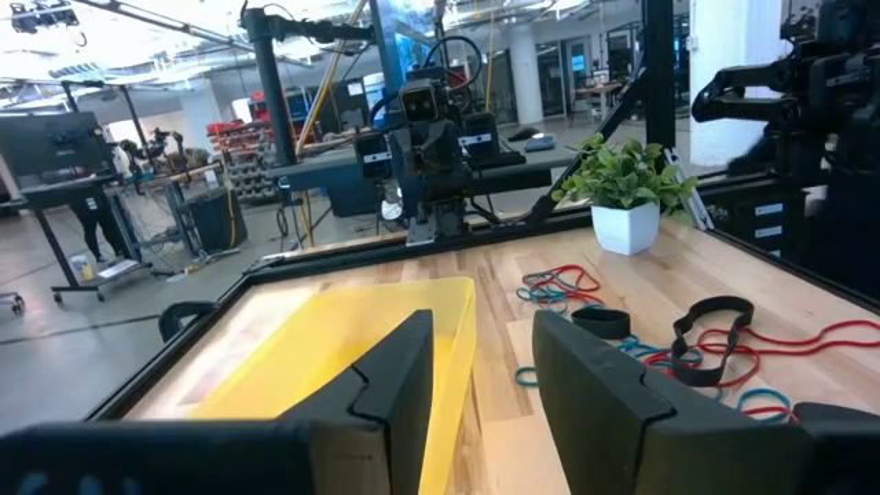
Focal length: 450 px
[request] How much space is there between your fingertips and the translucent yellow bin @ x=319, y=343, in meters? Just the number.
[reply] 0.316
